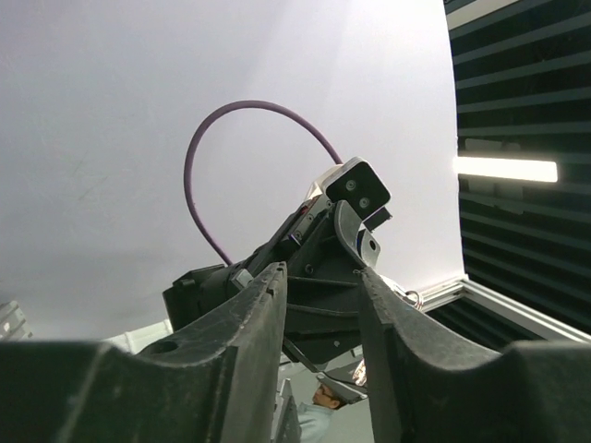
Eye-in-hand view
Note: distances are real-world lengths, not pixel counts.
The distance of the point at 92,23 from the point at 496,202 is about 251.1 cm.
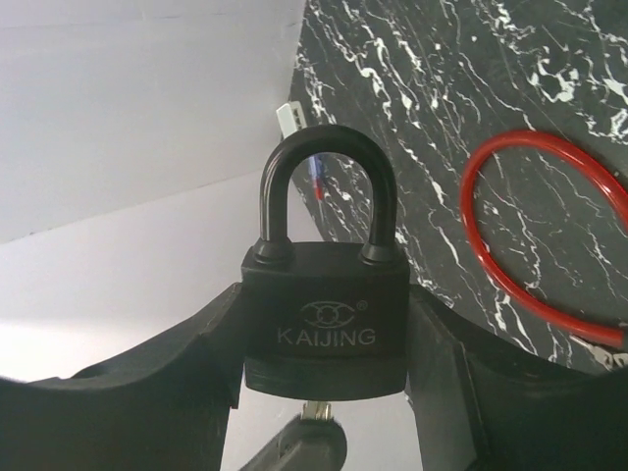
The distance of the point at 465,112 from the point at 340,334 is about 34.6 cm.
